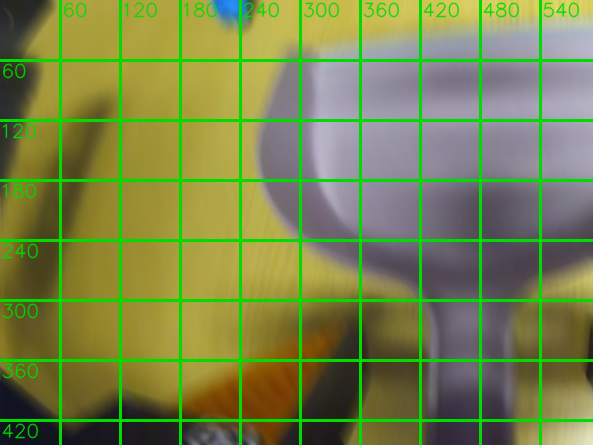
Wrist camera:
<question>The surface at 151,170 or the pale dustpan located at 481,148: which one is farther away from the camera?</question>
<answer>the surface at 151,170</answer>
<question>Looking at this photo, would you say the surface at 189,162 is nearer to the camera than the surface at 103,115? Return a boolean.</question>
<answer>true</answer>
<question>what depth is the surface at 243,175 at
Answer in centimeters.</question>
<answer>24.8 centimetres</answer>
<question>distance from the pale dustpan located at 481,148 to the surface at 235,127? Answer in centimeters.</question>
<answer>14.7 centimetres</answer>
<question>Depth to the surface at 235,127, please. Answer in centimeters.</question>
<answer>26.2 centimetres</answer>
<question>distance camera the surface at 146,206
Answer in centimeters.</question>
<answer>28.0 centimetres</answer>
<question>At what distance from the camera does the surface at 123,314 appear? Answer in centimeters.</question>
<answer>26.8 centimetres</answer>
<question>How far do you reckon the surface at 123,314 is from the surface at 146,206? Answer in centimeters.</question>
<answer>7.9 centimetres</answer>
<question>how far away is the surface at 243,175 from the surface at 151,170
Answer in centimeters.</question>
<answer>8.1 centimetres</answer>
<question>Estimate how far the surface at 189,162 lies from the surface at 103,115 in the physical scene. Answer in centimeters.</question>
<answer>13.3 centimetres</answer>
